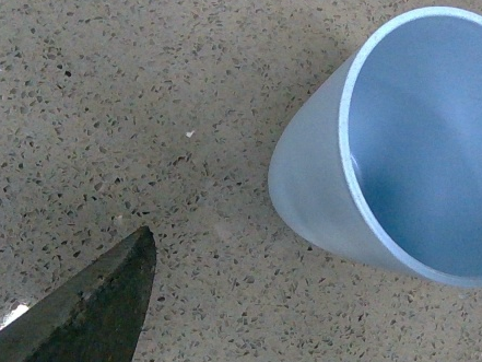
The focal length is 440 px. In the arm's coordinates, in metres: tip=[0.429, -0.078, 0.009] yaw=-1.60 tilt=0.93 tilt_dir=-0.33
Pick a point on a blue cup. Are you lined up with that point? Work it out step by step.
Blue cup: at (420, 165)
Going straight down, the gripper lands at: (225, 288)
Offset right in the picture ~ 0.067 m
Offset up in the picture ~ 0.049 m
Picture right, in the arm's axes = (cos(yaw), sin(yaw)) = (cos(-1.60), sin(-1.60)) = (-0.029, -1.000)
Picture up, in the arm's axes = (-sin(yaw), cos(yaw)) = (1.000, -0.029)
Move = offset right * picture right + offset up * picture up = 0.067 * (-0.029, -1.000) + 0.049 * (1.000, -0.029) = (0.047, -0.068) m
Target = tip + move = (0.429, -0.078) + (0.047, -0.068) = (0.476, -0.146) m
Length of the move = sqrt(0.047**2 + (-0.068)**2) = 0.083 m
Lined up (within 0.02 m)? 0.083 >= 0.02, so no
